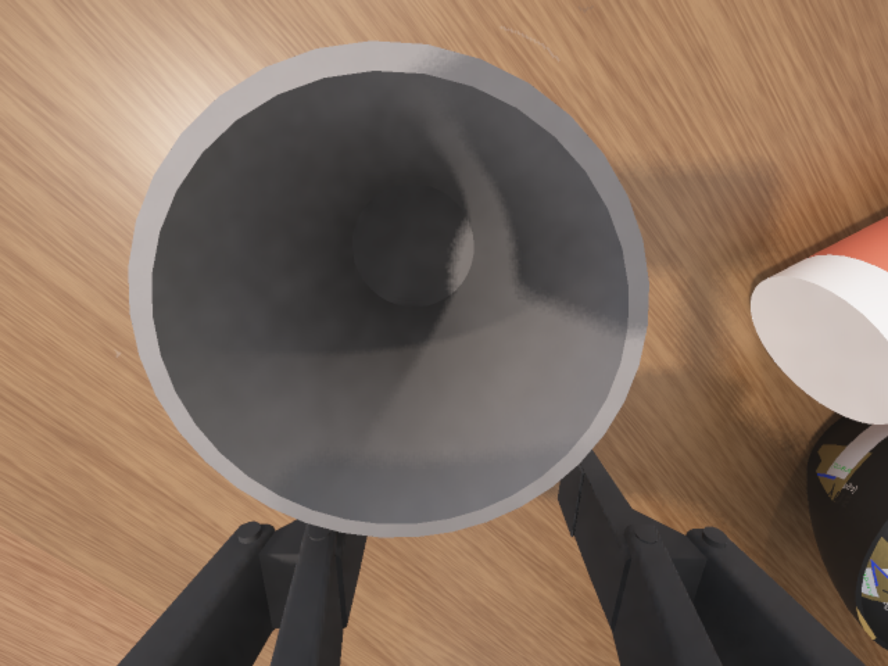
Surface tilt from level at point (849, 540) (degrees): 79°
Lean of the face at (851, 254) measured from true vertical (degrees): 2°
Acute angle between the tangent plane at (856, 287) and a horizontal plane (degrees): 63°
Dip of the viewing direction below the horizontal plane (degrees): 70°
